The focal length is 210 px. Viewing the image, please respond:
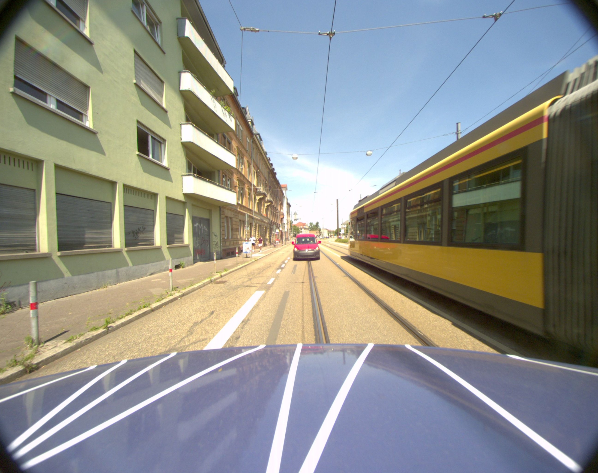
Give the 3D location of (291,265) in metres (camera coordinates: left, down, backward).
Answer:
(0.50, 1.58, -12.61)

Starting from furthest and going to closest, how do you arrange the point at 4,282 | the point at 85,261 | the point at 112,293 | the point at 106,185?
the point at 106,185
the point at 112,293
the point at 85,261
the point at 4,282

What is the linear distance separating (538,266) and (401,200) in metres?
3.73

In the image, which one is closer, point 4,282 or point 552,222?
point 552,222

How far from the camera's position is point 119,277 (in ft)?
24.0

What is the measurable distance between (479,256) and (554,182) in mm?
1223

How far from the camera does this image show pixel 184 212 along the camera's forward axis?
11.5 m

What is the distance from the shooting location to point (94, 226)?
6730 mm

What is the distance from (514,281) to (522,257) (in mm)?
326

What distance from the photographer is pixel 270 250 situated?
26463 mm

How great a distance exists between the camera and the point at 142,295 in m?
6.25

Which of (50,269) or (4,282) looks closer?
(4,282)

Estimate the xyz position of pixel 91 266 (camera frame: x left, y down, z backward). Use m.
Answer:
(6.32, 0.82, -6.36)

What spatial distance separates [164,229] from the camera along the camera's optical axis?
974cm

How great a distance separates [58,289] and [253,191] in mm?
22609

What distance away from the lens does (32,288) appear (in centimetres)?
497

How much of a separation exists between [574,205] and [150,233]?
11653 mm

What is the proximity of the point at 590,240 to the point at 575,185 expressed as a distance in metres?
0.60

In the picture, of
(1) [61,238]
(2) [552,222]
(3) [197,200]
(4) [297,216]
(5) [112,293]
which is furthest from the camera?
(4) [297,216]

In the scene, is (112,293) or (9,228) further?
(112,293)

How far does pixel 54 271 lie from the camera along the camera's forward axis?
5438 millimetres

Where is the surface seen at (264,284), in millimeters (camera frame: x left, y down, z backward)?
(1315, 1684, -7820)

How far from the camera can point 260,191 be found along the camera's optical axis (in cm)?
2902
